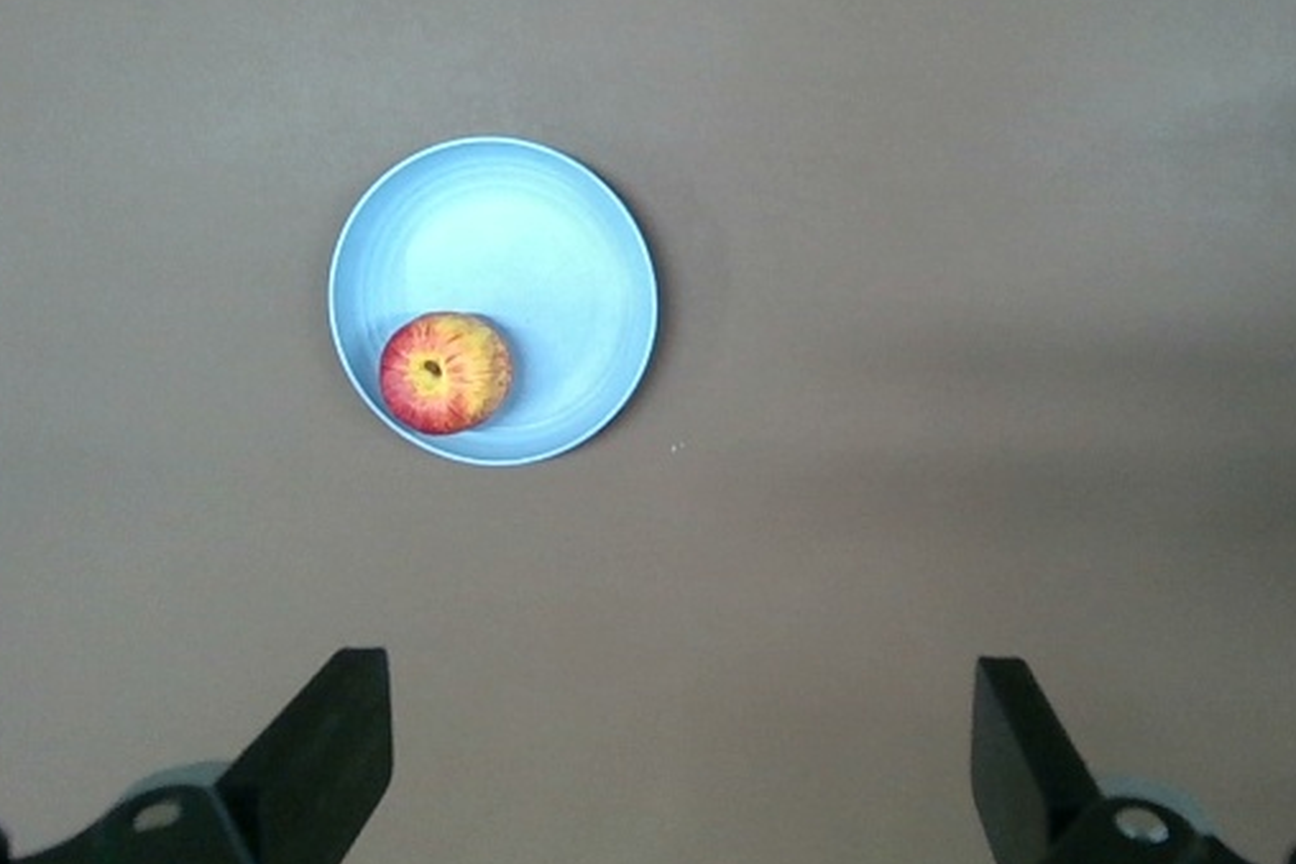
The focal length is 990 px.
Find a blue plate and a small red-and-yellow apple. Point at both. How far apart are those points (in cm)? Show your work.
Blue plate: pixel (492, 226), depth ≈ 61.1 cm
Small red-and-yellow apple: pixel (446, 364), depth ≈ 56.7 cm
Offset in the image plane ≈ 8.5 cm
Depth offset = 61.1 − 56.7 = 4.4 cm
Straight-line distance = √(offset in the image plane² + depth offset²) = √(8.5² + 4.4²) = 9.6 cm
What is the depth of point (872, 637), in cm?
65.0
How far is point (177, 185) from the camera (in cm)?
61.3
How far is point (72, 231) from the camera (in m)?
0.62
